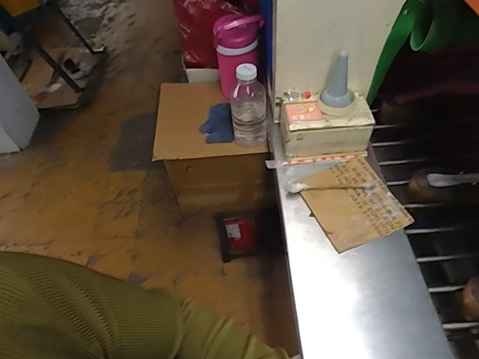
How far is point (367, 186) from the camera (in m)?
0.722
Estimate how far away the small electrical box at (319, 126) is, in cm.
80.6
